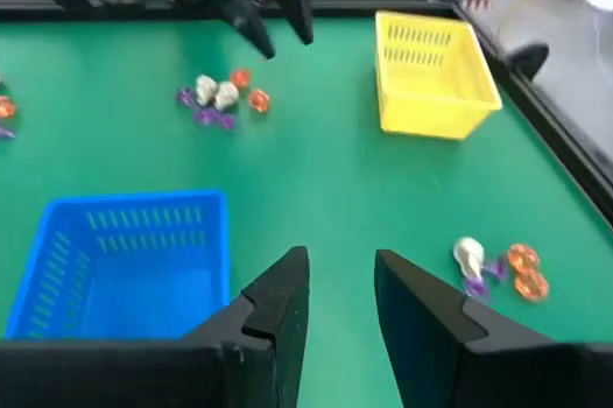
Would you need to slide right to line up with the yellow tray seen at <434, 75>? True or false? true
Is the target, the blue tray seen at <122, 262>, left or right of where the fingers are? left
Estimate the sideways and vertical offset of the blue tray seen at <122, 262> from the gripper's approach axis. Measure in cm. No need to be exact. left 15 centimetres; down 9 centimetres
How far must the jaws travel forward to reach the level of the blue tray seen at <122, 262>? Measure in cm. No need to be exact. 15 centimetres
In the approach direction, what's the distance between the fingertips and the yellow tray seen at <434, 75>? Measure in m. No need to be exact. 0.41 metres
